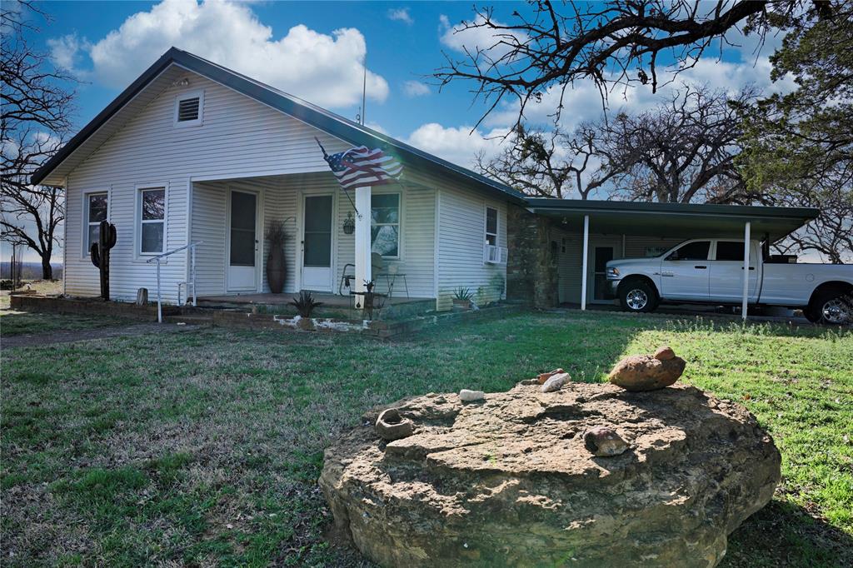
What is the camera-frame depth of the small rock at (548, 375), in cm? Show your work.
Opposite edges: (537, 382), (562, 369)
Actual size parallel to the image plane ≈ 18.7 cm
Size in the image = √((562 - 537)² + (382 - 369)²) = 28 px
Focal length ≈ 570 px
Depth = focal length · actual size / size in the image = 570 · 18.7 / 28 = 380.7 cm
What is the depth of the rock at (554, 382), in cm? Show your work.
Opposite edges: (541, 391), (569, 374)
Actual size parallel to the image plane ≈ 20.4 cm
Size in the image = √((569 - 541)² + (391 - 374)²) = 33 px
Depth = focal length · actual size / size in the image = 570 · 20.4 / 33 = 352.4 cm
